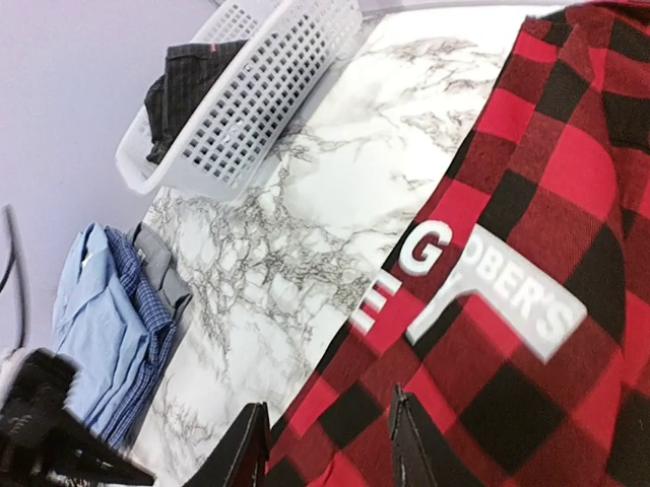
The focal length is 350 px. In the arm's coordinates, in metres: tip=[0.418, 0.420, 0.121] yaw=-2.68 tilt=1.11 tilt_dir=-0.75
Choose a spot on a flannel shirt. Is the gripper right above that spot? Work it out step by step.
Flannel shirt: pixel (549, 169)
Where the gripper would land: (434, 415)
Error right in the image ≈ 0.094 m
Error up in the image ≈ 0.097 m
Image right, in the arm's axes = (cos(yaw), sin(yaw)) = (cos(-2.68), sin(-2.68)) = (-0.895, -0.445)
Image up, in the arm's axes = (-sin(yaw), cos(yaw)) = (0.445, -0.895)
Move = error right · image right + error up · image up = 0.094 · (-0.895, -0.445) + 0.097 · (0.445, -0.895) = (-0.041, -0.129) m
Goal = tip + move = (0.418, 0.420) + (-0.041, -0.129) = (0.377, 0.291) m
Distance to move = √((-0.041)² + (-0.129)²) = 0.135 m
Lined up (within 0.02 m)? 0.135 ≥ 0.02, so no
